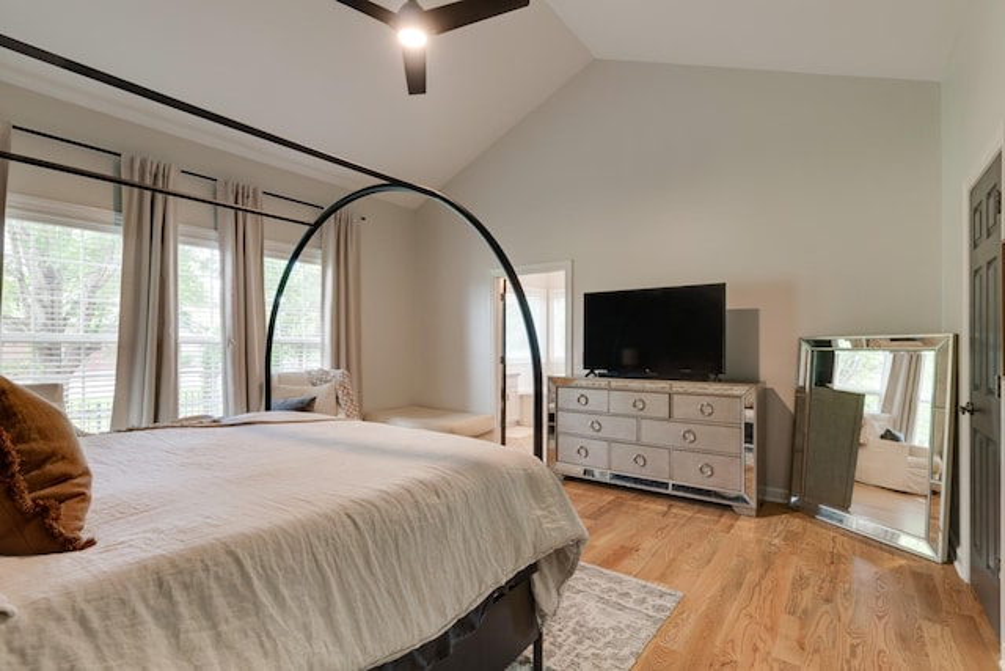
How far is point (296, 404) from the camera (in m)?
3.820
